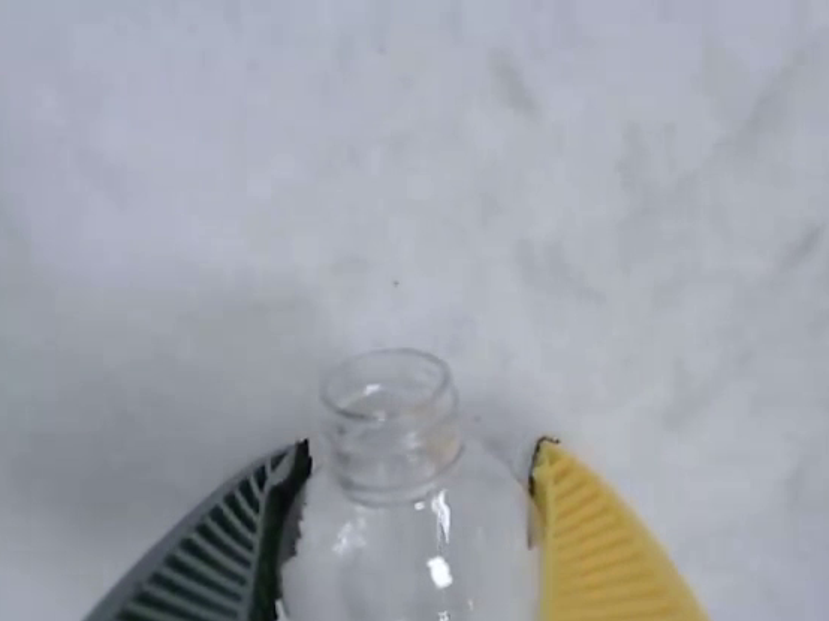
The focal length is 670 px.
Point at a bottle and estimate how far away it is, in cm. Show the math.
Location: (412, 561)
Edge pixels: (286, 530), (532, 537)
Span in pixels = sqrt((532 - 286)^2 + (537 - 530)^2) = 246 px
Actual span ≈ 4.9 cm
Distance = focal length * actual span / span in pixels = 670 * 4.9 / 246 = 13.3 cm
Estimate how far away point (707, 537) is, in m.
0.140
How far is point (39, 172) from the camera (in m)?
0.120
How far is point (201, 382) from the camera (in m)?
0.132
